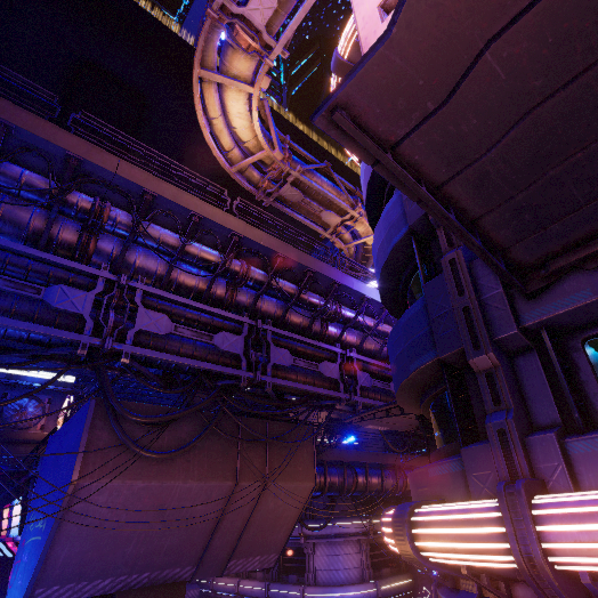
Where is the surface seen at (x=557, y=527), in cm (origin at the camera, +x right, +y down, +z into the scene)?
(276, 245, 357)

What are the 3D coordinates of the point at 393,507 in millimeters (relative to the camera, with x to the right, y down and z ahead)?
(2016, 4453, 7394)

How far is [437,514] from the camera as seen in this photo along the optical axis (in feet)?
15.8

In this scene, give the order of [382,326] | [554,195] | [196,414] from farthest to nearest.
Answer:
[382,326], [196,414], [554,195]

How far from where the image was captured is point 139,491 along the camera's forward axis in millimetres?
12695

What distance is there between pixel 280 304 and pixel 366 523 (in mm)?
23639

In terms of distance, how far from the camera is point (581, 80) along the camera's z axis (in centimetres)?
325

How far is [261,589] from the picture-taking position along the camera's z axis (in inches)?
1227

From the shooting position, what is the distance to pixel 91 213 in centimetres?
1137

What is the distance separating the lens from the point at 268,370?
13.9 m

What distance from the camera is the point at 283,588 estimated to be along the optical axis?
29267mm

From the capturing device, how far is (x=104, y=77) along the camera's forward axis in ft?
187

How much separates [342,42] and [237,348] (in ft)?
35.1

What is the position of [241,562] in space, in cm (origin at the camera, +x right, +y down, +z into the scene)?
(-261, 1206, 1616)

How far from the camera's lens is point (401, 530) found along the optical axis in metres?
5.33

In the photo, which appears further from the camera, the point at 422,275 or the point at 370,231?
the point at 370,231

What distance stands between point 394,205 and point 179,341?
27.3 ft

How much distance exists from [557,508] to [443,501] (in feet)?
7.09

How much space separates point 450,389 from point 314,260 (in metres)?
10.2

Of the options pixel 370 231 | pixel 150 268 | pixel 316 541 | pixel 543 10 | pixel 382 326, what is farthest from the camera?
pixel 316 541

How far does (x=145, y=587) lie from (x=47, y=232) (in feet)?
44.5

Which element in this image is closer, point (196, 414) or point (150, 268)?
point (150, 268)

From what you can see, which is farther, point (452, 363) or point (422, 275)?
point (422, 275)
